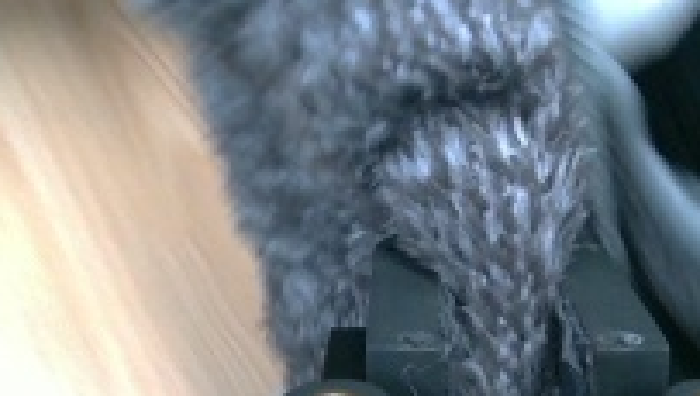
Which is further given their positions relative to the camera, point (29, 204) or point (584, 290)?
point (29, 204)

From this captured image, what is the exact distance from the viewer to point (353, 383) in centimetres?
7.3

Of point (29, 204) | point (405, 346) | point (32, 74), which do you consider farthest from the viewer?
point (32, 74)

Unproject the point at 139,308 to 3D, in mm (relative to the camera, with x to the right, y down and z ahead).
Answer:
(-59, 32, 219)

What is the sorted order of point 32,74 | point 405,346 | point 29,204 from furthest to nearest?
point 32,74, point 29,204, point 405,346

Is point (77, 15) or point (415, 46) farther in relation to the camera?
point (77, 15)

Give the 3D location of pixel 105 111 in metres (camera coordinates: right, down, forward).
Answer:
(-0.080, -0.028, 0.260)

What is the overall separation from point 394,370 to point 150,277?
162mm

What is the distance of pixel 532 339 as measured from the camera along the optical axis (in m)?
0.082

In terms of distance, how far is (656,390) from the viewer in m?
0.072

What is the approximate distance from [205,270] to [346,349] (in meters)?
0.144

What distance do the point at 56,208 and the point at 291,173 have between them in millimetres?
165

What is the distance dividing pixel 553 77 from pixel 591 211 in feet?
0.059

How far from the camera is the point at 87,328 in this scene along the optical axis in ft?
0.716

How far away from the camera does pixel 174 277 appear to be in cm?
22.3

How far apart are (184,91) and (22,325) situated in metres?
0.090

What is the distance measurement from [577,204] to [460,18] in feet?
0.086

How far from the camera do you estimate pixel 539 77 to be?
8.8 centimetres

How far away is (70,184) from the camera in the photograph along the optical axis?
24.6 centimetres

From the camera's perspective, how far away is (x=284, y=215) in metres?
0.103

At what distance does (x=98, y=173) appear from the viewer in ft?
0.809

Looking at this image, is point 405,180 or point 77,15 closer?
point 405,180

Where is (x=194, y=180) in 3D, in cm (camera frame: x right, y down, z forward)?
(-4.7, -0.5, 24.0)
